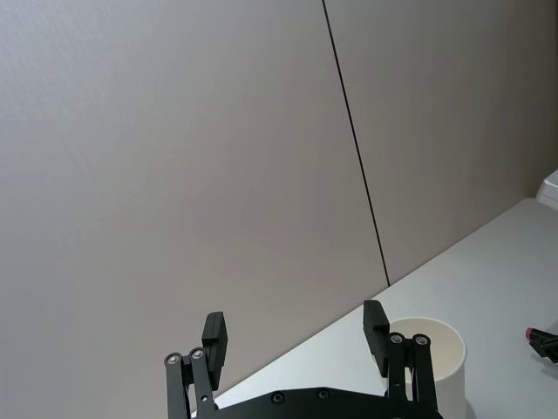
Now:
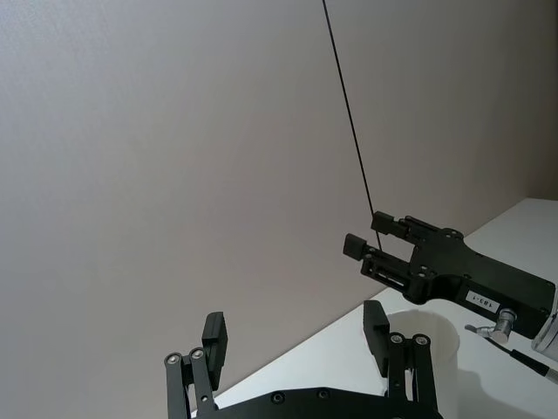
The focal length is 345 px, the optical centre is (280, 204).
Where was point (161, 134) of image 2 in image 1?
[162, 135]
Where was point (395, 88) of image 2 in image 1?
[395, 88]
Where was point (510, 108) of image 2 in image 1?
[509, 108]
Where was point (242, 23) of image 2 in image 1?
[242, 23]
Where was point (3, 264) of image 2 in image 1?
[4, 264]
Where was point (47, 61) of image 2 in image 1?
[47, 62]
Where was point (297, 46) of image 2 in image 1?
[297, 47]
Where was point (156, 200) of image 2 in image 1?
[156, 200]
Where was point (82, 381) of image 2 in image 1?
[83, 381]
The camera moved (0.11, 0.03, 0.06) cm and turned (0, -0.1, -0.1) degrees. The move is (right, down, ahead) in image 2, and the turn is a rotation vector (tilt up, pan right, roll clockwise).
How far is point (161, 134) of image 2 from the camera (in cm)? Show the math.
In image 1: (162, 135)
Lens distortion: small
With the camera's turn undone = (162, 135) rotated by (0, 0.1, 0.1) degrees = (163, 135)
Parallax in x = 163 - 161 = 2 px, too small to triangulate
Depth ~ 40.8 cm
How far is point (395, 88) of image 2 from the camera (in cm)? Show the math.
In image 1: (395, 88)
Lens distortion: small
With the camera's turn undone = (395, 88) rotated by (0, 0.1, 0.1) degrees = (396, 88)
Parallax in x = 396 - 395 = 1 px, too small to triangulate
Depth ~ 56.0 cm
